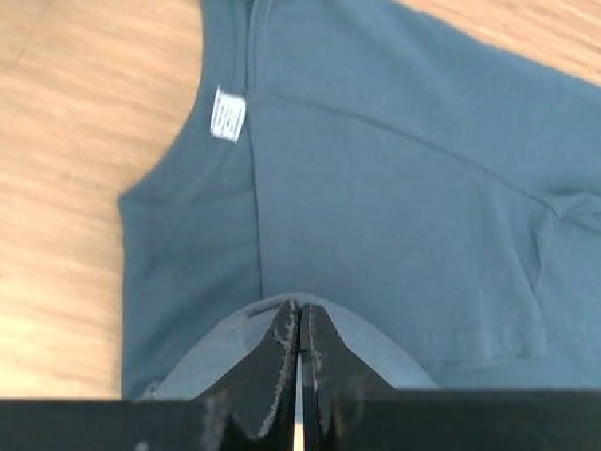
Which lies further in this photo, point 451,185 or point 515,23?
point 515,23

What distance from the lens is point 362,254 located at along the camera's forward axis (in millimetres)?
352

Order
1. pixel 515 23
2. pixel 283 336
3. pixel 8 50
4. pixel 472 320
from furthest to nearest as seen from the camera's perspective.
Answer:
pixel 515 23, pixel 472 320, pixel 8 50, pixel 283 336

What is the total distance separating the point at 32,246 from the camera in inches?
12.44

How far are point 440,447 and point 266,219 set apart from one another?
312mm

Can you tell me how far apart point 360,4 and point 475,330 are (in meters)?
0.239

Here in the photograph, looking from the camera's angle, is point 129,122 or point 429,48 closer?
point 129,122

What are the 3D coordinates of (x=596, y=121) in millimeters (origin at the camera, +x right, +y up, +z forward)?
(223, 78, 392)

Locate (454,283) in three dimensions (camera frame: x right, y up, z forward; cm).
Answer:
(10.6, -4.1, 36.0)

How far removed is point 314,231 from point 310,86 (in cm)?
9.7

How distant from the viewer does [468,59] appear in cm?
37.8

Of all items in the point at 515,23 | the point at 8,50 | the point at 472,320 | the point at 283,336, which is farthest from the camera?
the point at 515,23

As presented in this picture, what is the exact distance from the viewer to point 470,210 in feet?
1.202

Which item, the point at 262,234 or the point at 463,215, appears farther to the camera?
the point at 463,215

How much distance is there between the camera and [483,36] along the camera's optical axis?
1.266 feet

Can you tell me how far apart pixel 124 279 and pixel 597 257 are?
0.334 m

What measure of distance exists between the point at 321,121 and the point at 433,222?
0.103 meters

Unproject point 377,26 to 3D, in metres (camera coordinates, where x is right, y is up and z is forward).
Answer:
(0.054, 0.138, 0.370)

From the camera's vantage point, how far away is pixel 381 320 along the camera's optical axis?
1.147 feet

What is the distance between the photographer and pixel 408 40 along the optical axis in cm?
37.3

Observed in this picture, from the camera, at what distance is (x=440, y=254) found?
360 mm

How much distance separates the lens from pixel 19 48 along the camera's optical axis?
32.6 cm

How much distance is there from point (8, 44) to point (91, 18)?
51 millimetres
